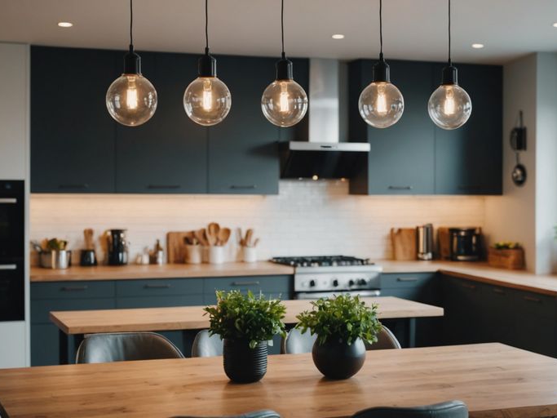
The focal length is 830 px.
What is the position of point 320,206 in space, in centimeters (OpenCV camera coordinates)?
(36, -2, 700)

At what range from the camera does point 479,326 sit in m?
6.11

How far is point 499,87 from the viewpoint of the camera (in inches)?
268

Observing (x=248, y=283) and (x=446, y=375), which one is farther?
(x=248, y=283)

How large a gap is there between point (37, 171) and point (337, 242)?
252 centimetres

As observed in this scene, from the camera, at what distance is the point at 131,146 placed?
6.17 meters

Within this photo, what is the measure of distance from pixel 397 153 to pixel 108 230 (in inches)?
93.1

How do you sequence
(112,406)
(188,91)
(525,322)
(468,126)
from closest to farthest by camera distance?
(112,406)
(188,91)
(525,322)
(468,126)

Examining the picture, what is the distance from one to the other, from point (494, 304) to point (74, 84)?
3.42 meters

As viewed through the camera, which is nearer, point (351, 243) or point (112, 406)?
point (112, 406)

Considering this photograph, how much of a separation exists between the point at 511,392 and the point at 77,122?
4.18 metres

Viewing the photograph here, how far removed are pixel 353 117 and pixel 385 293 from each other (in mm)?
1450

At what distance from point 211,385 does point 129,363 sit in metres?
0.53

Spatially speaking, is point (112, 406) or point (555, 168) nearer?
point (112, 406)

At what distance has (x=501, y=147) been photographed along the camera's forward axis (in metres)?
6.83

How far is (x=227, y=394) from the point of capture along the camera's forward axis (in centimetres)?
276

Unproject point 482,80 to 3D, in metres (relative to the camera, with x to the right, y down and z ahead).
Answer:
(1.68, -1.06, 6.76)

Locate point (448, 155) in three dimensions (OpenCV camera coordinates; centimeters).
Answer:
(140, -44, 677)

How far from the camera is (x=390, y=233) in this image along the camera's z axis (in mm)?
7167

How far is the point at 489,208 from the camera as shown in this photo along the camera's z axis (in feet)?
23.3

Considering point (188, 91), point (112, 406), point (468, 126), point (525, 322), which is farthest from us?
point (468, 126)

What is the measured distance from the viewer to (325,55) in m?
6.37

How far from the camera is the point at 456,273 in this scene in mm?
6256
